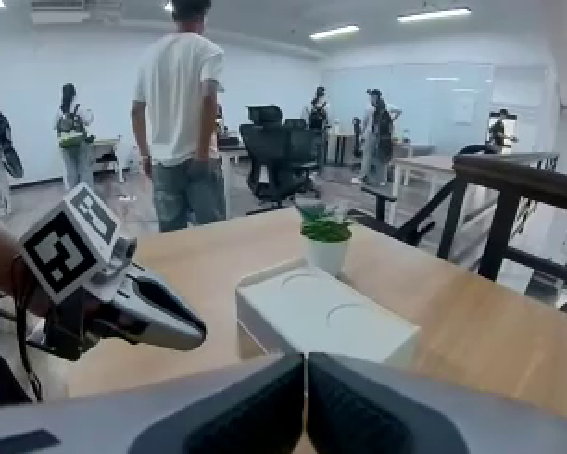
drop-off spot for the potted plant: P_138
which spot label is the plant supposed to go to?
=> The potted plant should go to P_138.
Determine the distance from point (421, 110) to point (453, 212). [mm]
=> The direct distance between point (421, 110) and point (453, 212) works out to 4968 mm.
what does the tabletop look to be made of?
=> Light wood or wood laminate
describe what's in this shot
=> A wooden table with a small potted plant and a white box-like object on it, grippers in the foreground, and several people standing around an office-like room behind.
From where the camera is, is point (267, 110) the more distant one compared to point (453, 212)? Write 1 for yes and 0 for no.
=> 1
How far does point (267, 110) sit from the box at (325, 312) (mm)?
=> The segment joining the box at (325, 312) and point (267, 110) has a length of 2166 mm.
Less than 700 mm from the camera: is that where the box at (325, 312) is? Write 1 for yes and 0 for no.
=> 1
